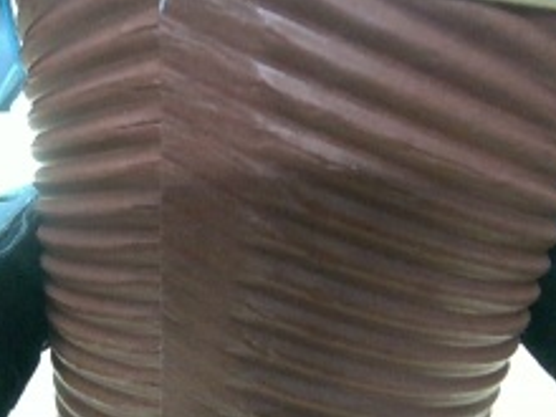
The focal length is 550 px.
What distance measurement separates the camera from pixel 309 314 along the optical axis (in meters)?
0.06

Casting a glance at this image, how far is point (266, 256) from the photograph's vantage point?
0.201 feet

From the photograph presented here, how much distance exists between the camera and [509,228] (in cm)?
6.9

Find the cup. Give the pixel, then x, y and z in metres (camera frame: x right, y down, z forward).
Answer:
[307,243], at (0.003, 0.004, 0.061)

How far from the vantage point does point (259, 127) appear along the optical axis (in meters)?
0.06

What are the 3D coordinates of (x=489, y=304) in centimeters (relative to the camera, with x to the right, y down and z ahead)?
(2.7, 1.2, 7.3)

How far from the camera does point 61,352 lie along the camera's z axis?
2.99 inches

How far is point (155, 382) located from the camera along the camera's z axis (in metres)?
0.07

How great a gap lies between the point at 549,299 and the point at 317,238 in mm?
46

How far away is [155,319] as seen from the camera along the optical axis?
0.07 meters

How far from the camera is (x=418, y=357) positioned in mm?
70

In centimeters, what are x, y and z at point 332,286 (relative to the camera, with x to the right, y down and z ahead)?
(0.6, 0.9, 6.3)

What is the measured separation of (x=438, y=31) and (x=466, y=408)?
51 millimetres

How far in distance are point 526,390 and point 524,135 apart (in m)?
0.15
